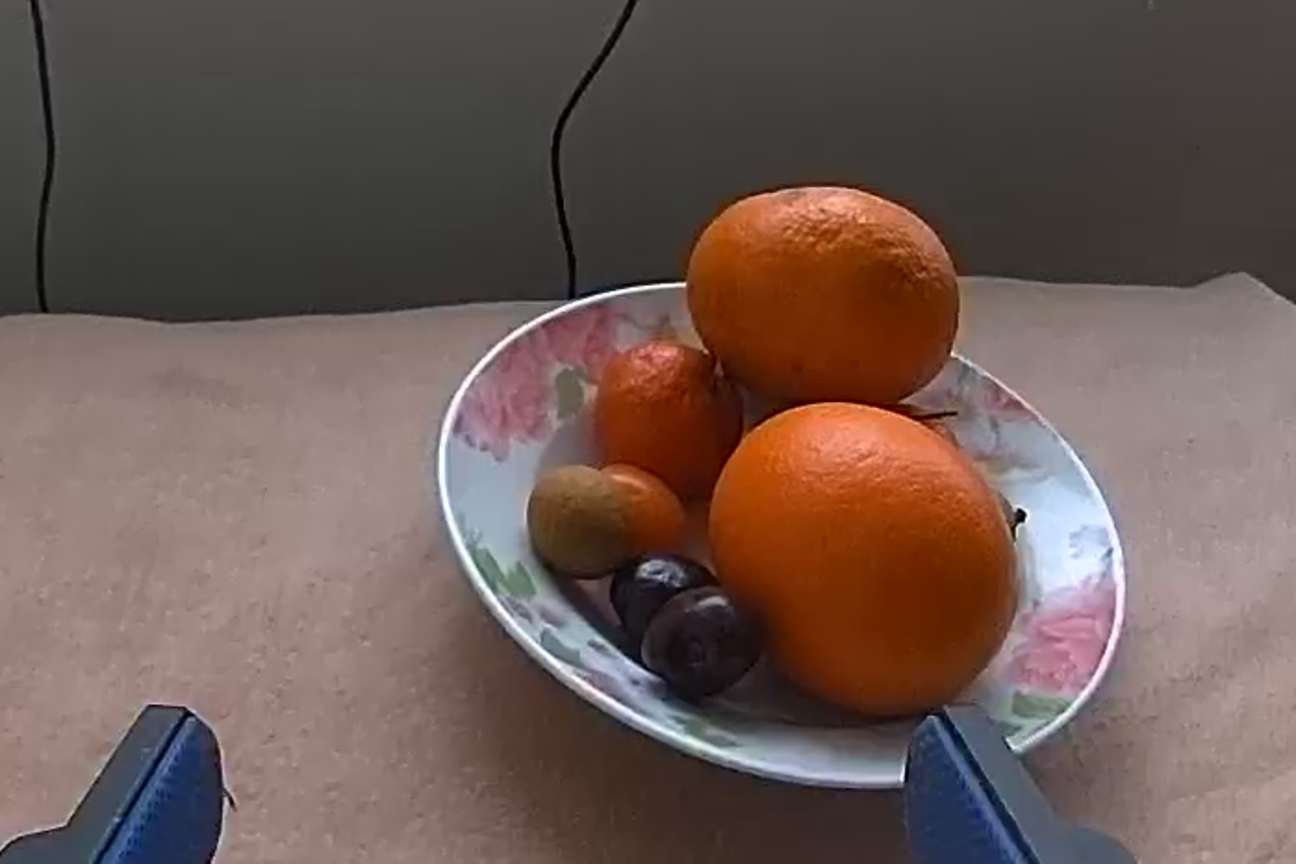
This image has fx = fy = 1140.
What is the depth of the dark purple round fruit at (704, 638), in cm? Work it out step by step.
Real size ≈ 2.3 cm
Edges: (662, 681), (741, 602)
Size in pixels = √((741 - 662)² + (681 - 602)²) = 112 px
Distance = focal length · real size / size in pixels = 1140 · 2.3 / 112 = 23.4 cm
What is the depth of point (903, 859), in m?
0.231
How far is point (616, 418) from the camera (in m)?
0.295
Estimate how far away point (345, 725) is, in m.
0.247
